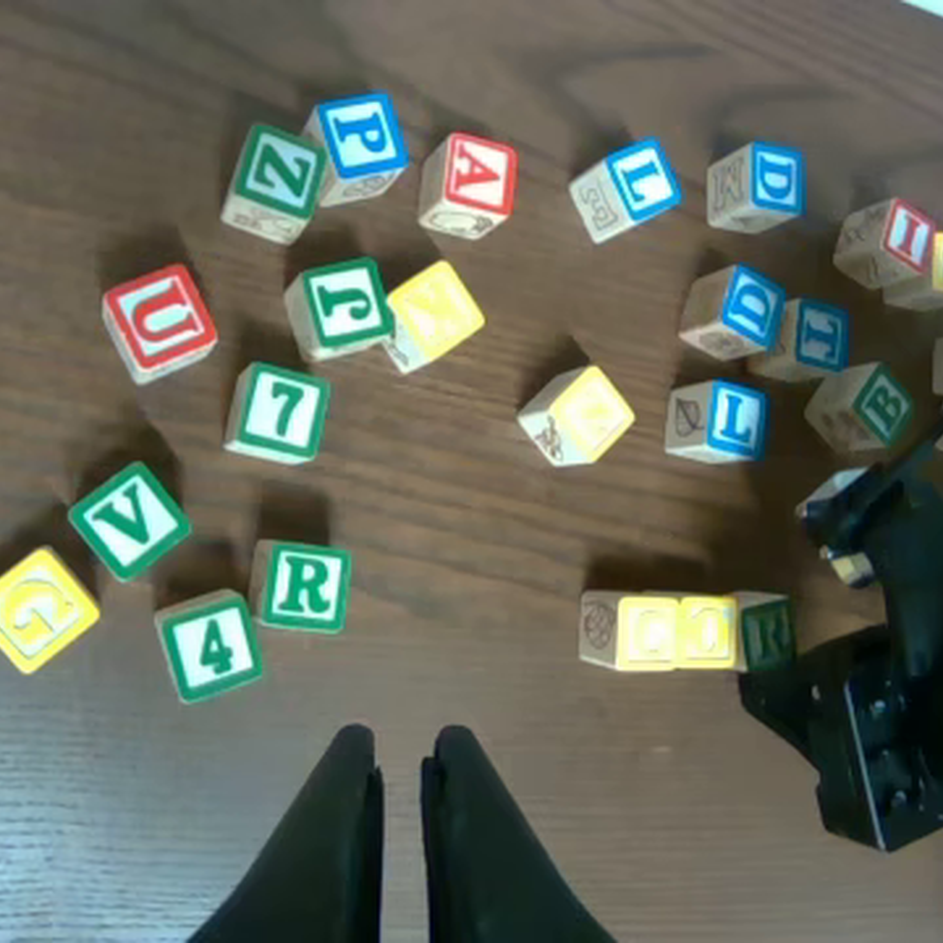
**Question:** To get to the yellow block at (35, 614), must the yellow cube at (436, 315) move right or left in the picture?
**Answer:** Left

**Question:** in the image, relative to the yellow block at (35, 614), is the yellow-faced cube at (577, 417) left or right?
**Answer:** Right

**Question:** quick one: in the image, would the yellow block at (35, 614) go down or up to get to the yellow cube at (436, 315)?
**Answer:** Up

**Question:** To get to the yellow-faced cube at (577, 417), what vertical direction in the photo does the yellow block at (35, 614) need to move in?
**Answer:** Up

